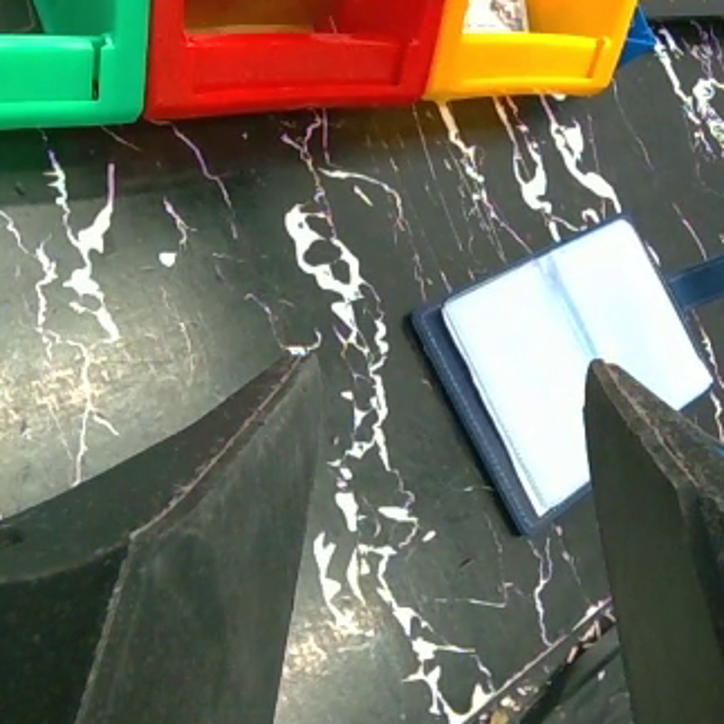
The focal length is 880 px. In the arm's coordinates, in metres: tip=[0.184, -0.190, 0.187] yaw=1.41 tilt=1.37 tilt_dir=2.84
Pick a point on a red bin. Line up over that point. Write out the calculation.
Red bin: pixel (375, 54)
Where the gripper would land: (133, 525)
Gap right in the image ≈ 0.050 m
Gap up in the image ≈ 0.178 m
Image right, in the arm's axes = (cos(yaw), sin(yaw)) = (cos(1.41), sin(1.41)) = (0.160, 0.987)
Image up, in the arm's axes = (-sin(yaw), cos(yaw)) = (-0.987, 0.160)
Move = gap right × image right + gap up × image up = 0.050 × (0.160, 0.987) + 0.178 × (-0.987, 0.160) = (-0.168, 0.078) m
New position = tip + move = (0.184, -0.190) + (-0.168, 0.078) = (0.016, -0.112) m
Length of the move = √((-0.168)² + 0.078²) = 0.185 m
Lined up already (within 0.02 m)? 0.185 ≥ 0.02, so no
